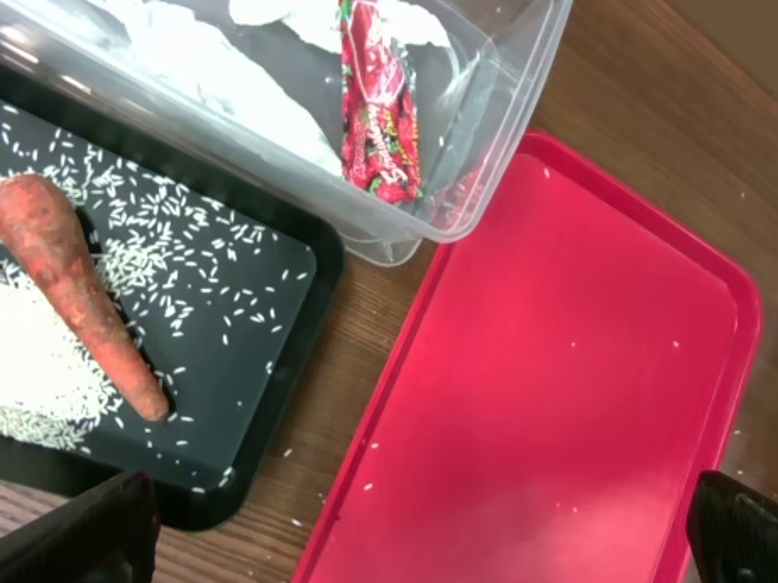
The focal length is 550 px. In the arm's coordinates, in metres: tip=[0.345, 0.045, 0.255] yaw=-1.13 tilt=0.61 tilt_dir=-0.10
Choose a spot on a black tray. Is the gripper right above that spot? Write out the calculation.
Black tray: at (232, 397)
Where the gripper would land: (281, 382)
Error right in the image ≈ -0.029 m
Error up in the image ≈ -0.010 m
Image right, in the arm's axes = (cos(yaw), sin(yaw)) = (cos(-1.13), sin(-1.13)) = (0.427, -0.904)
Image up, in the arm's axes = (-sin(yaw), cos(yaw)) = (0.904, 0.427)
Move = error right · image right + error up · image up = -0.029 · (0.427, -0.904) + (-0.010) · (0.904, 0.427) = (-0.021, 0.022) m
Target = tip + move = (0.345, 0.045) + (-0.021, 0.022) = (0.324, 0.067) m
Length of the move = √((-0.021)² + 0.022²) = 0.030 m
Lined up (within 0.02 m)? 0.030 ≥ 0.02, so no
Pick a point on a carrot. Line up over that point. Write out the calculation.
Carrot: at (32, 217)
Where the gripper would land: (281, 382)
Error right in the image ≈ -0.126 m
Error up in the image ≈ 0.086 m
Image right, in the arm's axes = (cos(yaw), sin(yaw)) = (cos(-1.13), sin(-1.13)) = (0.427, -0.904)
Image up, in the arm's axes = (-sin(yaw), cos(yaw)) = (0.904, 0.427)
Move = error right · image right + error up · image up = -0.126 · (0.427, -0.904) + 0.086 · (0.904, 0.427) = (0.024, 0.151) m
Target = tip + move = (0.345, 0.045) + (0.024, 0.151) = (0.369, 0.196) m
Length of the move = √(0.024² + 0.151²) = 0.153 m
Already lined up (within 0.02 m)? 0.153 ≥ 0.02, so no
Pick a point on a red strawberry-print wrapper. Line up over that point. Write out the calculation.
Red strawberry-print wrapper: at (379, 152)
Where the gripper would land: (281, 382)
Error right in the image ≈ 0.058 m
Error up in the image ≈ 0.148 m
Image right, in the arm's axes = (cos(yaw), sin(yaw)) = (cos(-1.13), sin(-1.13)) = (0.427, -0.904)
Image up, in the arm's axes = (-sin(yaw), cos(yaw)) = (0.904, 0.427)
Move = error right · image right + error up · image up = 0.058 · (0.427, -0.904) + 0.148 · (0.904, 0.427) = (0.159, 0.011) m
Target = tip + move = (0.345, 0.045) + (0.159, 0.011) = (0.504, 0.056) m
Length of the move = √(0.159² + 0.011²) = 0.159 m
Already lined up (within 0.02 m)? 0.159 ≥ 0.02, so no
